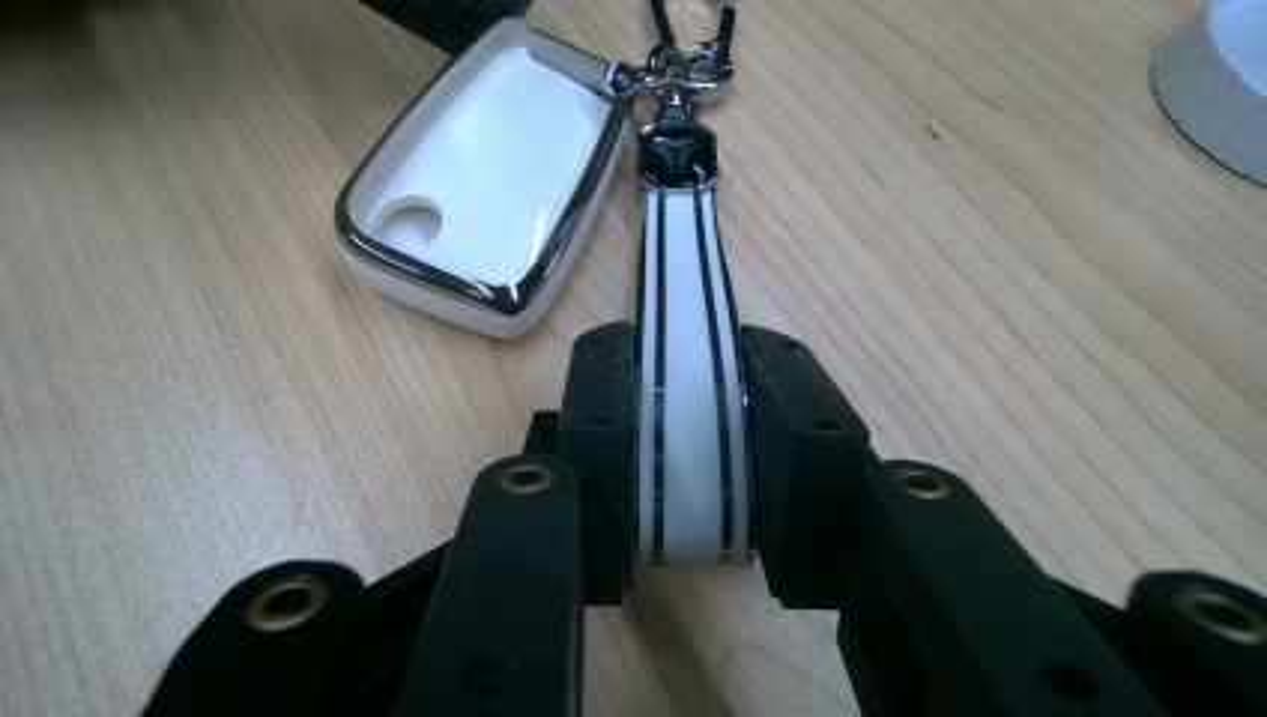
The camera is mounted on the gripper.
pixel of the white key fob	488,180
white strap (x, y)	688,300
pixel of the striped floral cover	not visible
